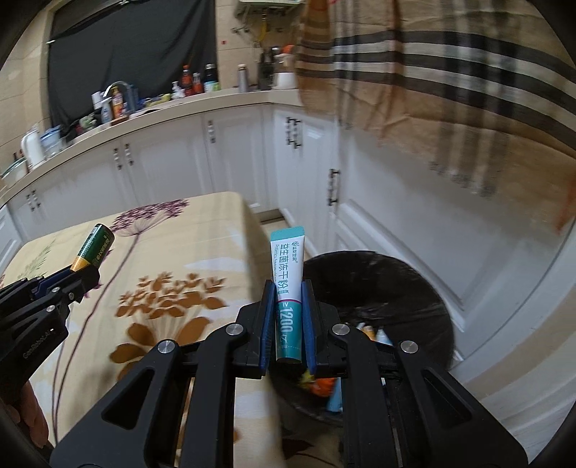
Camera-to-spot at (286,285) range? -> 119 millimetres
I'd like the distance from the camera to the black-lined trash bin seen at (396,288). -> 334 millimetres
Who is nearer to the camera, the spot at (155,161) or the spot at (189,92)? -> The spot at (155,161)
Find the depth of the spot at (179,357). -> 64 millimetres
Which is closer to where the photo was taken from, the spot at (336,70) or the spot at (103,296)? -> The spot at (103,296)
